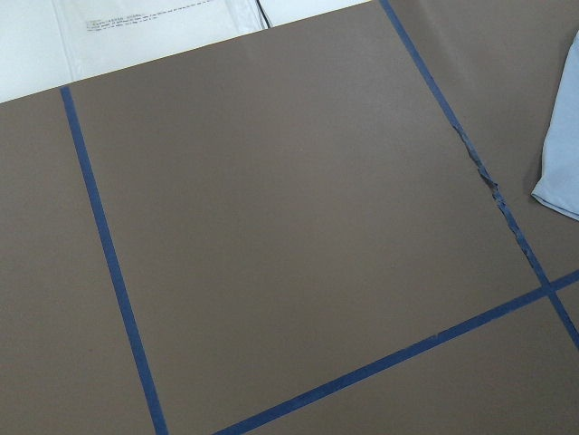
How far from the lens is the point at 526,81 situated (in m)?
0.514

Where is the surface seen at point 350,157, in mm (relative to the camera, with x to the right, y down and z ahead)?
(67, -69, 465)

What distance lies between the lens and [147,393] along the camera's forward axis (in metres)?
0.377

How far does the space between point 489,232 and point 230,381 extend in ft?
1.002

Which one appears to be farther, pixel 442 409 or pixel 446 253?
pixel 446 253

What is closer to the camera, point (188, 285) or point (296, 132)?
point (188, 285)

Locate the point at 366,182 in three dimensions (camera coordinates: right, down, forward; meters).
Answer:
(0.083, -0.040, 0.456)

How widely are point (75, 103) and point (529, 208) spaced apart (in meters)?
0.511

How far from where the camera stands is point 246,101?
1.567 feet

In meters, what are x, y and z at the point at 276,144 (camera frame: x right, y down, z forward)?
(-0.015, -0.083, 0.463)

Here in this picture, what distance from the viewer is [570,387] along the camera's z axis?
1.322ft

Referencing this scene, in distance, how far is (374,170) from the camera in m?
0.462

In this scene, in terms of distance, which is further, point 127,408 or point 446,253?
point 446,253

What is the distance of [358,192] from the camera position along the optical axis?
0.452 m

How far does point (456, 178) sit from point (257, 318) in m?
0.264

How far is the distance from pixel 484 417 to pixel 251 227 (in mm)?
285

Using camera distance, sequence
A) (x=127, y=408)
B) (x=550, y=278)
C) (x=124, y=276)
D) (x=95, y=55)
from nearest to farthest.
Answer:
(x=127, y=408)
(x=124, y=276)
(x=550, y=278)
(x=95, y=55)

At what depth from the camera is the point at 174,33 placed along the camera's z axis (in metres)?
0.601

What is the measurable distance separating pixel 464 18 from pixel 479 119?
148 mm

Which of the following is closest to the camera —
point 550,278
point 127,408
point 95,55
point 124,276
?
point 127,408

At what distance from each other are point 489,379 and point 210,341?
26.8cm

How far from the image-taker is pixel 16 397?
0.368 meters

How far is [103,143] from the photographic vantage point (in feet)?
1.473
